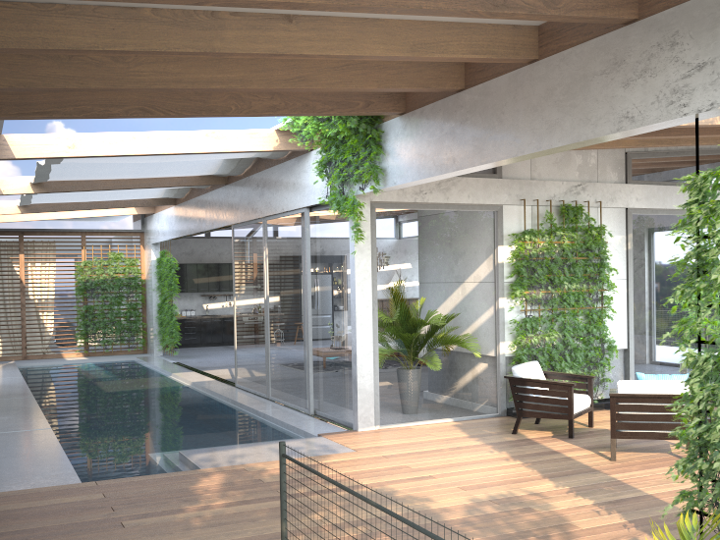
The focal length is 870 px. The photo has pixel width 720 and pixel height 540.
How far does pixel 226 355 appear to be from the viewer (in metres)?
21.1

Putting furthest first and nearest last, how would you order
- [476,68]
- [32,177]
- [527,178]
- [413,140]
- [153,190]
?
[153,190]
[32,177]
[527,178]
[413,140]
[476,68]

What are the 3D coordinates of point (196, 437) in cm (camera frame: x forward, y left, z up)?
(1040, 193, -199)

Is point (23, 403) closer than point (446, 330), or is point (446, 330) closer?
point (446, 330)

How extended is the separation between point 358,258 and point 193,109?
2.84m

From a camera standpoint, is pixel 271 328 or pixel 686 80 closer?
pixel 686 80

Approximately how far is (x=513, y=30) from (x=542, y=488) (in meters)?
3.65

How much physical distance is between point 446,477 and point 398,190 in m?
3.87

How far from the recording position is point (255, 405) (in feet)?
41.3

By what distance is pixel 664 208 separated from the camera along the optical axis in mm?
11863

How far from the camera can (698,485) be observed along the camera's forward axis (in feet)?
17.2

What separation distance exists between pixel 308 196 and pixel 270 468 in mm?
4278

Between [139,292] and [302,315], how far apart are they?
1148cm

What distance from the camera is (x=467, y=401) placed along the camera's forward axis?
10.6m

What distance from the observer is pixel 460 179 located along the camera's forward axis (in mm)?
10576

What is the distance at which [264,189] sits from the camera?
515 inches

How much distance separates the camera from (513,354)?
10879 millimetres

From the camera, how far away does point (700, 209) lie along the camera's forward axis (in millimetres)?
5160

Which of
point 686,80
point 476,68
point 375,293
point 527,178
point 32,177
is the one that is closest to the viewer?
point 686,80

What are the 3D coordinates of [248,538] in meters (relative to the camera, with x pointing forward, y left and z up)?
(5.92, 0.76, -1.83)

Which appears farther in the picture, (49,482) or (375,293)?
(375,293)

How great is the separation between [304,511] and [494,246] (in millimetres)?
5178

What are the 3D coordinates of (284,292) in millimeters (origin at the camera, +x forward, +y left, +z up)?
(12381, 1062, -315)
